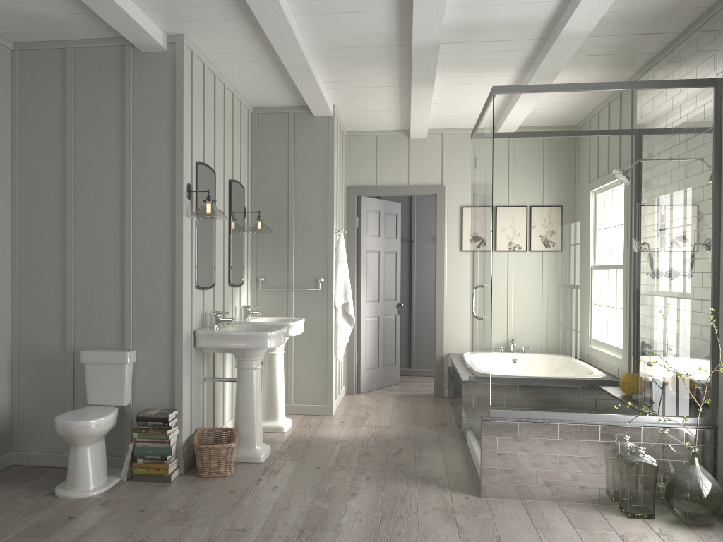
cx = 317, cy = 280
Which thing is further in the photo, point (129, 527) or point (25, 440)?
point (25, 440)

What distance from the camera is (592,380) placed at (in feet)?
11.6

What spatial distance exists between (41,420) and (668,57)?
4.75 metres

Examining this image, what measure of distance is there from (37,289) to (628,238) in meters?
3.63

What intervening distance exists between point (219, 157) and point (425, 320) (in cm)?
396

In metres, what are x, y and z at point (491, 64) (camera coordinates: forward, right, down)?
(4.46, 1.24, -1.55)

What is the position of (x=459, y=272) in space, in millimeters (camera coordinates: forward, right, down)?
(6438, 1460, -83)

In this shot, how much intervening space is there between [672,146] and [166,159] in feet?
9.72

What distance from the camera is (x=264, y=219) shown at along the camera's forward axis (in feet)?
17.8

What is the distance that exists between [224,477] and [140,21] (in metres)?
2.76

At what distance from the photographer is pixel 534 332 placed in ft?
11.7

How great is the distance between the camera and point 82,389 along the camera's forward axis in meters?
4.06

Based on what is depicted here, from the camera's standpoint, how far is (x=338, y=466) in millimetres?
4150

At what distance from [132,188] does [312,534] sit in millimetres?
2367

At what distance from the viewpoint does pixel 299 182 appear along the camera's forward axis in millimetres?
5631

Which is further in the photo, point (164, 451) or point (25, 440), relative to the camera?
point (25, 440)

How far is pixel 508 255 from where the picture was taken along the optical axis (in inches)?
141

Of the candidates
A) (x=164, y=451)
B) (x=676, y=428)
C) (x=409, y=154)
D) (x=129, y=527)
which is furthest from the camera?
(x=409, y=154)

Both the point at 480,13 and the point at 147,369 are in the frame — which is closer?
the point at 480,13

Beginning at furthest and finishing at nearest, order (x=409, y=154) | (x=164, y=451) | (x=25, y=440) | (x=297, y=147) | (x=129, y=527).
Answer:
1. (x=409, y=154)
2. (x=297, y=147)
3. (x=25, y=440)
4. (x=164, y=451)
5. (x=129, y=527)

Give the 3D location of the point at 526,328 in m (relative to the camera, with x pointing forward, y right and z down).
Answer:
(3.57, 1.19, 0.27)

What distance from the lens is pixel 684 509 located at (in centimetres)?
315

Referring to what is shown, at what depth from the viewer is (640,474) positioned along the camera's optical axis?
327 cm
